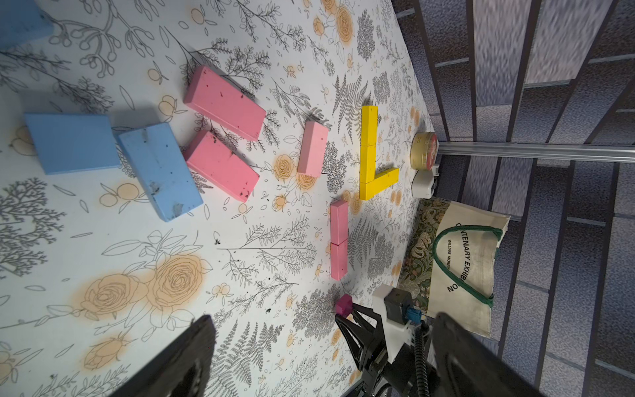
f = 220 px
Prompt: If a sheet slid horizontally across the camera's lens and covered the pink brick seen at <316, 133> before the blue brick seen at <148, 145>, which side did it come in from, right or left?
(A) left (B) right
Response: B

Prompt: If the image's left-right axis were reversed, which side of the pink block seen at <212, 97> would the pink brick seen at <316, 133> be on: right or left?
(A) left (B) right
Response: A

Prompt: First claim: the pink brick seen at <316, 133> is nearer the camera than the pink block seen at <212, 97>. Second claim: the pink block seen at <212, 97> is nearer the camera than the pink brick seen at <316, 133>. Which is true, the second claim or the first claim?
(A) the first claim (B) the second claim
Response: B

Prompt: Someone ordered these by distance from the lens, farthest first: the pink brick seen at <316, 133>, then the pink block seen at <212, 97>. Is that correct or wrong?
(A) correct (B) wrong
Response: A

